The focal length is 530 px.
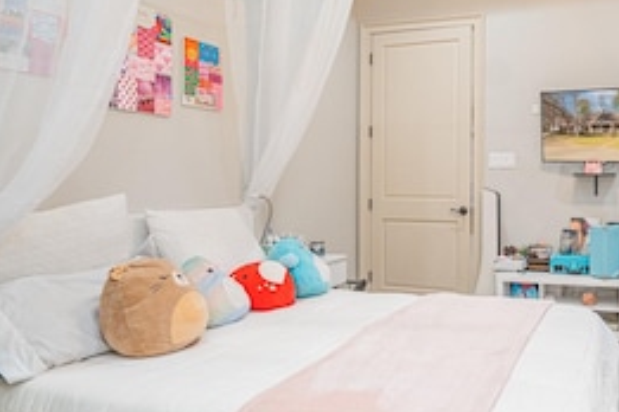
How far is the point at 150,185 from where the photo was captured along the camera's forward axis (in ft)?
9.33

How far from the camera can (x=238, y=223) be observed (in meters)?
2.86

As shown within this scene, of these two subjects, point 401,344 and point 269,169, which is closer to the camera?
point 401,344

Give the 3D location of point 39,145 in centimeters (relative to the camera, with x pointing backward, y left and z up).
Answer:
(-182, 70, 18)

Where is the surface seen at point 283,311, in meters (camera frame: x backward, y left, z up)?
(-2.43, 0.05, -0.44)

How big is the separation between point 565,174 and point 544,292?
898 millimetres

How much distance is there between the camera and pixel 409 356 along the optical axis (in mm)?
1638

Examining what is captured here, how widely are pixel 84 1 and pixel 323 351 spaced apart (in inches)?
48.3

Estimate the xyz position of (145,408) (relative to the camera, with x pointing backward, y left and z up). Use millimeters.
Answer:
(-1534, 353, -492)

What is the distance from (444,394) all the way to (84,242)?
59.9 inches

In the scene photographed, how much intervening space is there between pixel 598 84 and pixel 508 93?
26.8 inches

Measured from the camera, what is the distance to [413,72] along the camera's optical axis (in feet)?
13.9

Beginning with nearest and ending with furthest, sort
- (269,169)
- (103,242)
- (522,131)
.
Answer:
(103,242) < (269,169) < (522,131)

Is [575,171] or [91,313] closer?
[91,313]

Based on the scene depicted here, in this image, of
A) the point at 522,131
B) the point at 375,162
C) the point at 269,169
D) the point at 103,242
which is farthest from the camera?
the point at 375,162

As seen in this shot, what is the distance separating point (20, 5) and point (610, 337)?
2278 mm

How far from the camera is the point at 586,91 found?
3.39 m

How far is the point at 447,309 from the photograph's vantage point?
2.15 m

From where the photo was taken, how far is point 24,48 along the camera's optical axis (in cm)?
178

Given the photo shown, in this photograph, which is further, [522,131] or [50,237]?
[522,131]

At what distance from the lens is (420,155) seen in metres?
4.25

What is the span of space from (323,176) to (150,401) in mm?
2710

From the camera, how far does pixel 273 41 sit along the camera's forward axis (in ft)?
9.58
